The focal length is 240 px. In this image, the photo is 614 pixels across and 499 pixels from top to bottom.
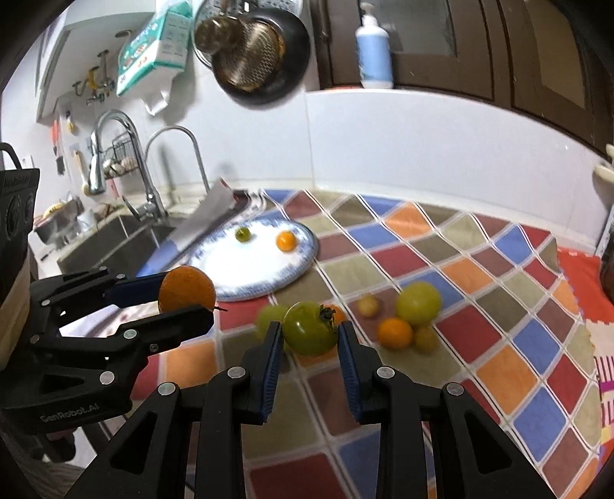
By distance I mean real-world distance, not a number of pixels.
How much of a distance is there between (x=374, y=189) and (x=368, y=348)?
398 millimetres

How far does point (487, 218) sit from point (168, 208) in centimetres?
85.9

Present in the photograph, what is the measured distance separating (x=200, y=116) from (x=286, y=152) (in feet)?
0.875

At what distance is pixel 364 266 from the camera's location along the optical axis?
0.330 meters

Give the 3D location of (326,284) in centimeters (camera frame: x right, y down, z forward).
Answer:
(2.6, 4.5, 30.9)

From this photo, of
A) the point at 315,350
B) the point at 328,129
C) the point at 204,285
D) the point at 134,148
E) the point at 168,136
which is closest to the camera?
the point at 315,350

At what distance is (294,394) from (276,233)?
288 mm

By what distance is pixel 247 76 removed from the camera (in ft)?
1.172

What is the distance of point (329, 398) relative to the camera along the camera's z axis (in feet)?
0.593

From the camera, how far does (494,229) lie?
13.08 inches

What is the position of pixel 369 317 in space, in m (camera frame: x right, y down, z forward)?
(0.071, 0.077, 0.255)

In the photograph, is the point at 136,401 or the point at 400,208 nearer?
the point at 136,401

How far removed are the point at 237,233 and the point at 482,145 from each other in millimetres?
472

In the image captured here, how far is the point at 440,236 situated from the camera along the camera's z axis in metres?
0.376

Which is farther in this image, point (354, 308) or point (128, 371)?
point (354, 308)

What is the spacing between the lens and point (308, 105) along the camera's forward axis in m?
0.398

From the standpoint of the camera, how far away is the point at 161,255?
426 mm

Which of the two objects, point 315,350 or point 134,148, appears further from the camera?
point 134,148

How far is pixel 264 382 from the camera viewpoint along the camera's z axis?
0.074 m

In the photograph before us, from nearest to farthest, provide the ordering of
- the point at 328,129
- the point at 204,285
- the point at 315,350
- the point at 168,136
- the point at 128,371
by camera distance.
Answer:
the point at 128,371 → the point at 315,350 → the point at 204,285 → the point at 328,129 → the point at 168,136

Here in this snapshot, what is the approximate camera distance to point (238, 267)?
355mm

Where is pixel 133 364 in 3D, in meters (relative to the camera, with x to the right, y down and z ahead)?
(-0.073, 0.046, 0.070)

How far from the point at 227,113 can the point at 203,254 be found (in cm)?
33.7
